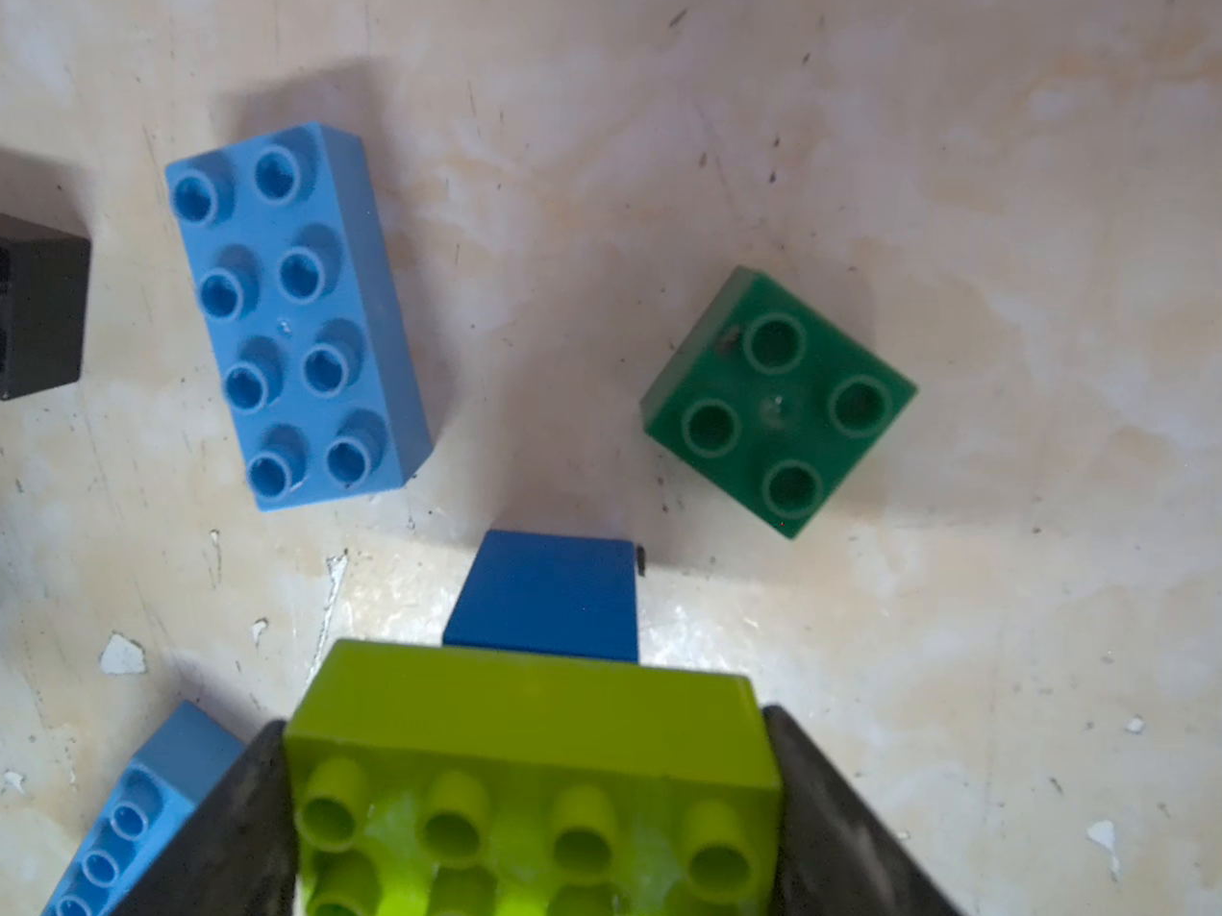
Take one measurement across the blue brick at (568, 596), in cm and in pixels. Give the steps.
Real size ≈ 3.2 cm
Edge pixels: (463, 587), (636, 602)
Size in the image = √((636 − 463)² + (602 − 587)²) = 174 px
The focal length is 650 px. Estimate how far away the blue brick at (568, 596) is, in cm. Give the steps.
Distance from the camera = focal length × real size ÷ size in the image = 650 × 3.2 ÷ 174 = 12.0 cm
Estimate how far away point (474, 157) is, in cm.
12.7
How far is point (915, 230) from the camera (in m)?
0.118
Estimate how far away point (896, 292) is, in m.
0.120
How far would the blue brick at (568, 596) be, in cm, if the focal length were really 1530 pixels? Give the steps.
Distance from the camera = focal length × real size ÷ size in the image = 1530 × 3.2 ÷ 174 = 28.1 cm
